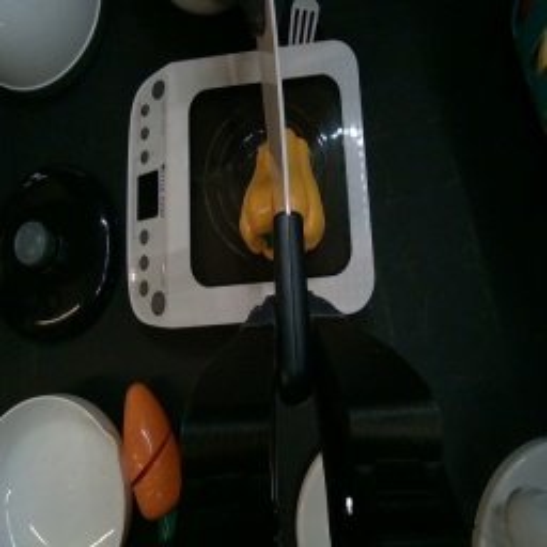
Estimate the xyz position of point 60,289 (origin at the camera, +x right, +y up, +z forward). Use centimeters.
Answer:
(-17.2, -0.9, 26.9)

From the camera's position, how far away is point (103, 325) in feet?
0.93

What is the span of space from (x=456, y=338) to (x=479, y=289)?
36mm

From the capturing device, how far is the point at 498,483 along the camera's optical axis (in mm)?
237

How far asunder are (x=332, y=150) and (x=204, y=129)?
0.361ft

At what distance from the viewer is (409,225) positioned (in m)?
0.28

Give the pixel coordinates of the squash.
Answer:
[257, 197]

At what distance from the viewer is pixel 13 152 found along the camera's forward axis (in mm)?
312

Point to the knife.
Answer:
(274, 97)

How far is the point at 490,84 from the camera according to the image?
0.29 metres

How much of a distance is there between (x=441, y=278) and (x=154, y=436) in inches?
9.34

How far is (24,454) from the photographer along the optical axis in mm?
259

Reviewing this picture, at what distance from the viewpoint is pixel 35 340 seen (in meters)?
0.28

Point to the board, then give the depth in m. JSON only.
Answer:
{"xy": [204, 82], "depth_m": 0.288}

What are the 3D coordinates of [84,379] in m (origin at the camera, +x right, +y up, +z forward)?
(-0.158, -0.066, 0.278)

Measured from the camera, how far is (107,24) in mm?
323

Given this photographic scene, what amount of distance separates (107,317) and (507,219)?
13.24 inches
